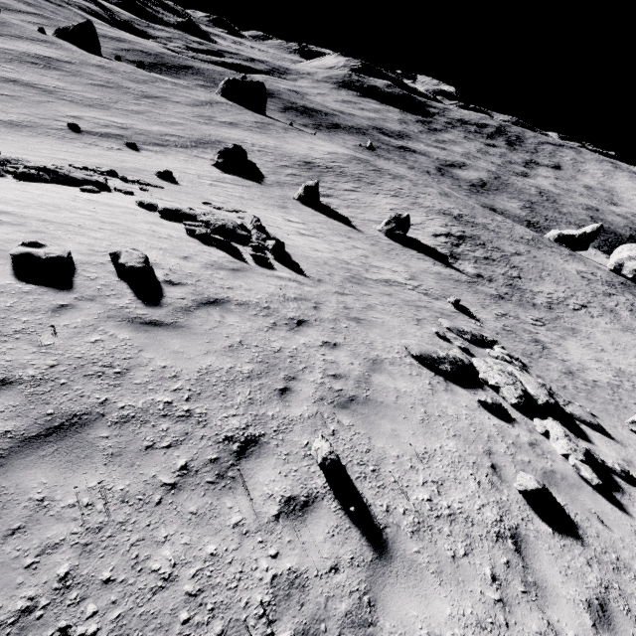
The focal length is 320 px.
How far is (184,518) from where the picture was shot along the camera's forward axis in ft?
11.3

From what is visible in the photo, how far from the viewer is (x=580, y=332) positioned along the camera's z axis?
72.4 feet

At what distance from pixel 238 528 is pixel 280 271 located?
881 centimetres

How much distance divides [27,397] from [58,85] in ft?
216

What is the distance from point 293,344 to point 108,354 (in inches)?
138

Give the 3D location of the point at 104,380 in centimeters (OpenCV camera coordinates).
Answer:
(-304, 89, 453)

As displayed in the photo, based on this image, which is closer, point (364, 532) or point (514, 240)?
point (364, 532)

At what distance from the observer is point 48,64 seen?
56.8 metres

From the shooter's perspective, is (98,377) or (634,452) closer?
(98,377)

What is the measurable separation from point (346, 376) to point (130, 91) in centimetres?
7358

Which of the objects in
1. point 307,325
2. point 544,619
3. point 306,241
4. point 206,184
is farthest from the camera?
point 206,184

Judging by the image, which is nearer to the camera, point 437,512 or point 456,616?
point 456,616

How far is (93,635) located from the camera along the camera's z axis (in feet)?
8.30

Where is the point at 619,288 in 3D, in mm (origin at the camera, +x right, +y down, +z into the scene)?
(35804, -3480, 37750)

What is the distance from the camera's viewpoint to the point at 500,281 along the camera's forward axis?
26969 millimetres

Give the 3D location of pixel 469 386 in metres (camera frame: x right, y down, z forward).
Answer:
(4.14, 1.86, 8.68)

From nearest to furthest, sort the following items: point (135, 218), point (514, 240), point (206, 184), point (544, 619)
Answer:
point (544, 619), point (135, 218), point (206, 184), point (514, 240)

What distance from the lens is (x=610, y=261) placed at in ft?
159

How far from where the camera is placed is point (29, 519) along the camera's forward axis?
2.97 meters

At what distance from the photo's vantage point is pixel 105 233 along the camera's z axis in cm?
891

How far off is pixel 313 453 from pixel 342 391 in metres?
1.95

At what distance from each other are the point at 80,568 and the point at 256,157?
46282 mm

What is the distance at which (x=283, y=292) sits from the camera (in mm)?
9727
